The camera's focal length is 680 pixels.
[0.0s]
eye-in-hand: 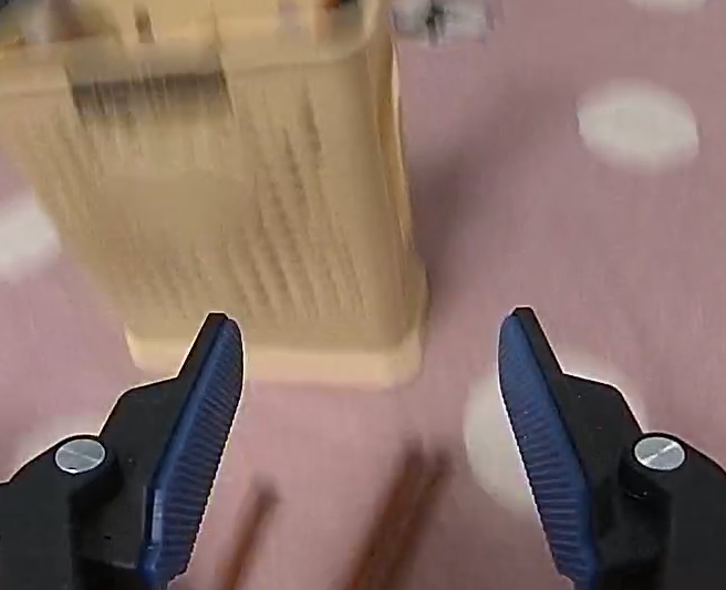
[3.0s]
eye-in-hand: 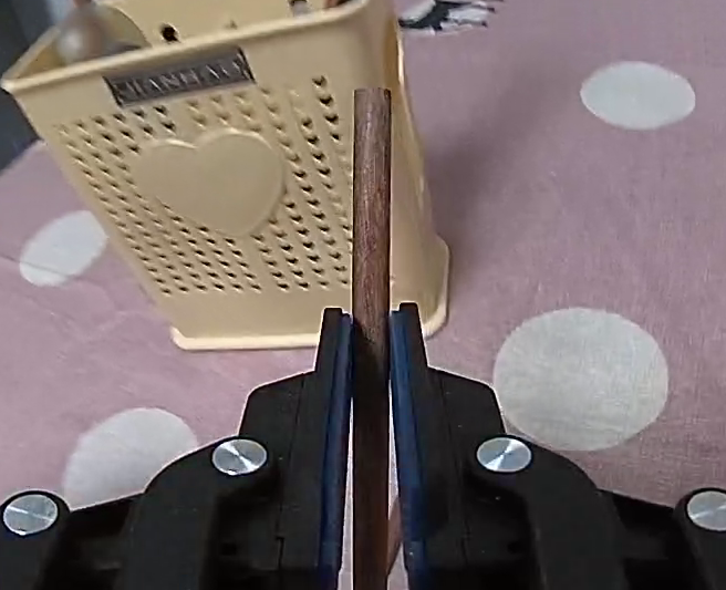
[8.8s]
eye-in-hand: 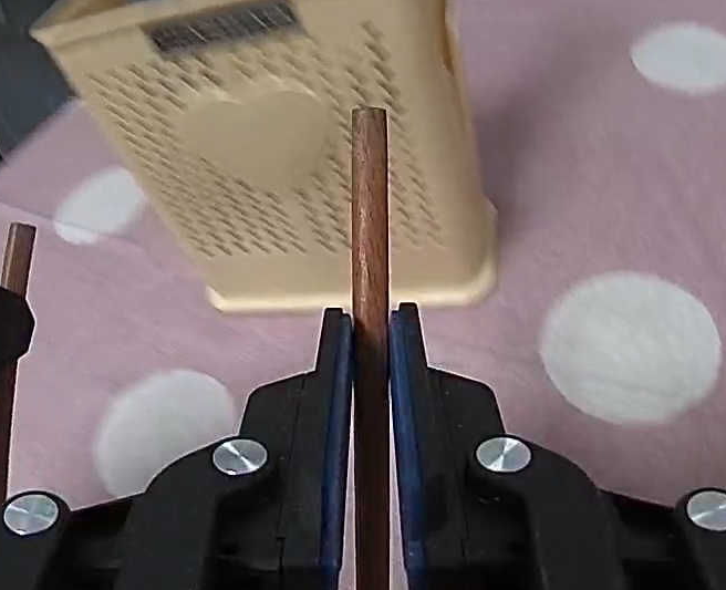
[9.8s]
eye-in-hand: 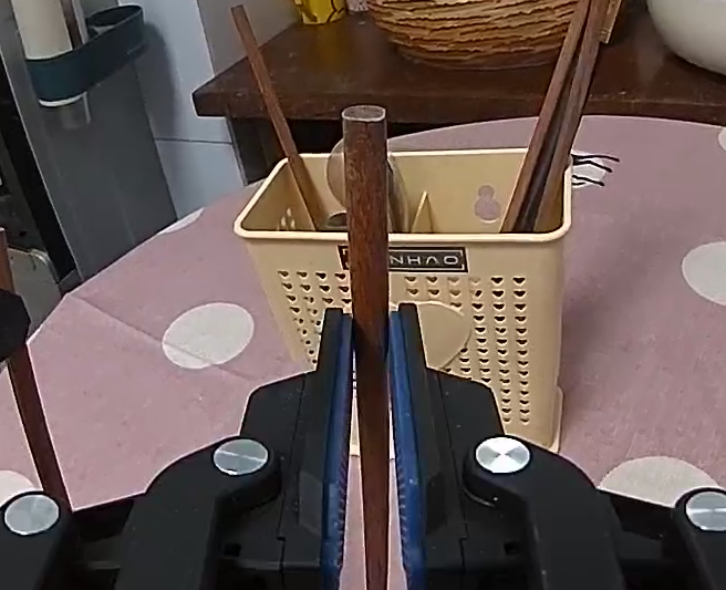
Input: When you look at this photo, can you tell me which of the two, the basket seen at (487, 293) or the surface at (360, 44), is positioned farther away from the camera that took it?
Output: surface at (360, 44)
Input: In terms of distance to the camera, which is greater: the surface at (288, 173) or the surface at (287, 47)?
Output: surface at (287, 47)
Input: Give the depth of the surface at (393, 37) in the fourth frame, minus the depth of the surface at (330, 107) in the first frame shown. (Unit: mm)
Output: 645
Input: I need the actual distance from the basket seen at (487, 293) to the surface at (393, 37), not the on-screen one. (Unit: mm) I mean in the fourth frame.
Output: 638
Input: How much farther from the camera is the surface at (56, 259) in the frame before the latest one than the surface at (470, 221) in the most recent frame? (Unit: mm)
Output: 53
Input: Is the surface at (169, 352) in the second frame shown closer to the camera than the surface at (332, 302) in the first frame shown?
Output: No.
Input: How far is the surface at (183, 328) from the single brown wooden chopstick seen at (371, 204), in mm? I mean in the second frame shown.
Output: 208
